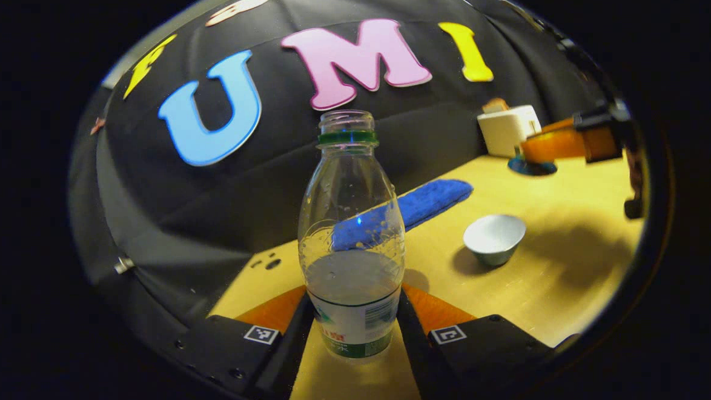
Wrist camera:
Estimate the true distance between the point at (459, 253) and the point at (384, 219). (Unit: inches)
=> 8.9 in
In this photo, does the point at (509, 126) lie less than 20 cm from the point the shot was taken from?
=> no
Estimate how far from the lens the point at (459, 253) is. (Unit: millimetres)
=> 253 mm
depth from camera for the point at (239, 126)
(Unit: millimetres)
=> 383 mm
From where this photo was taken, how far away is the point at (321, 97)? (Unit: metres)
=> 0.411 m
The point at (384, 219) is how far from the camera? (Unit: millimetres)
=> 95 mm
